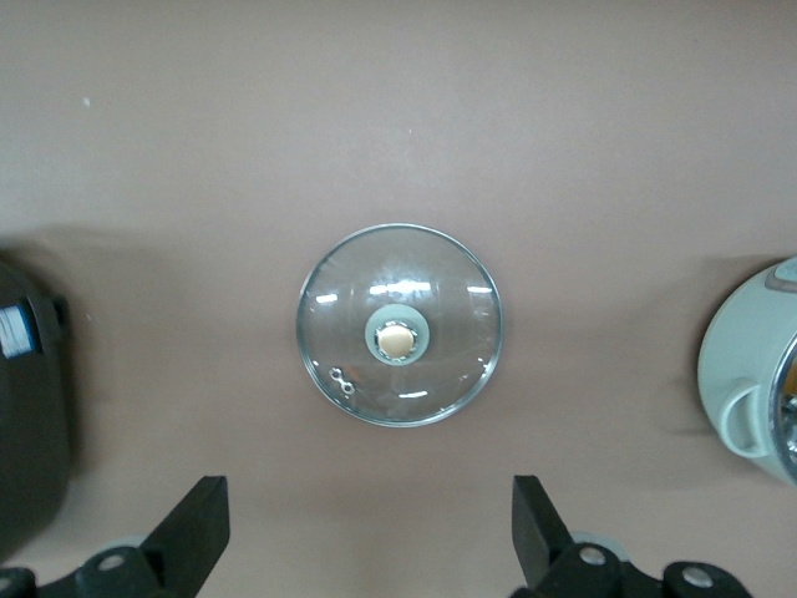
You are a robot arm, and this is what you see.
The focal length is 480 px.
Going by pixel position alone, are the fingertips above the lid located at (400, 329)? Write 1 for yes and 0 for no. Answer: 0
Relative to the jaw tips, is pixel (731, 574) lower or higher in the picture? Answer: lower
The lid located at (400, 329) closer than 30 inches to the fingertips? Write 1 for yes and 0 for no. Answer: 1
